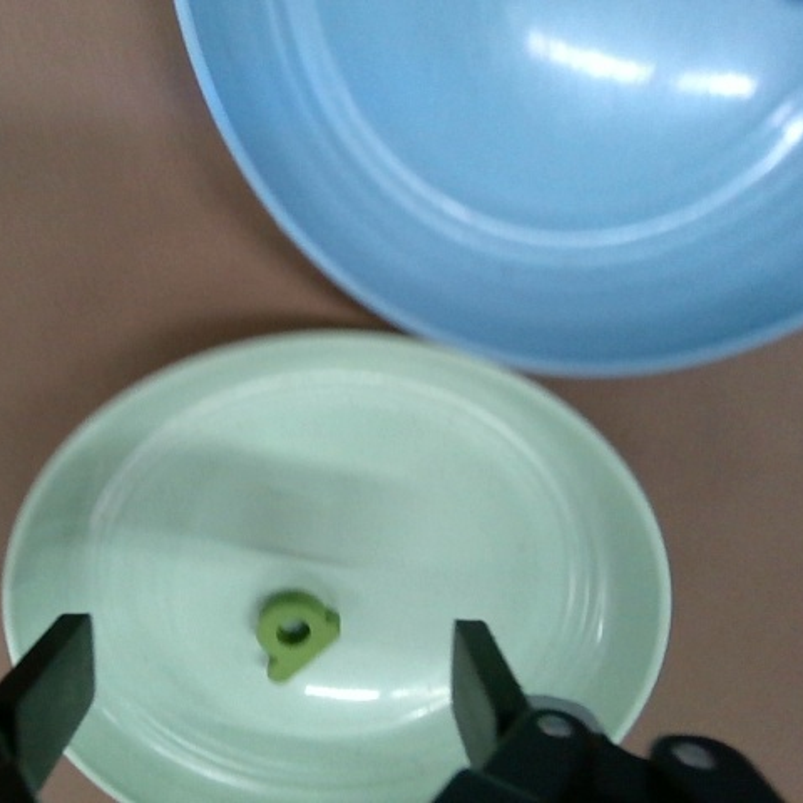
Along the gripper's pointing direction, the blue plate @ (564, 188) lies ahead of the fingertips by 0.8cm.
Looking down the gripper's axis, the fingertips are behind the green plate @ (388, 480) by 3.3cm.
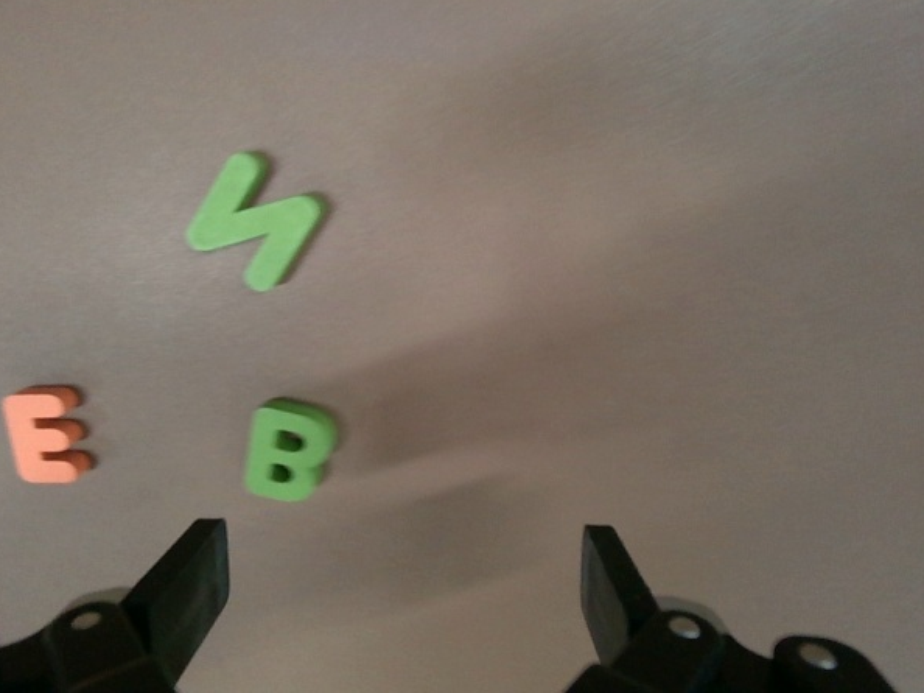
Along the gripper's pointing direction, the green zigzag letter lies ahead of the fingertips by 1.8cm.
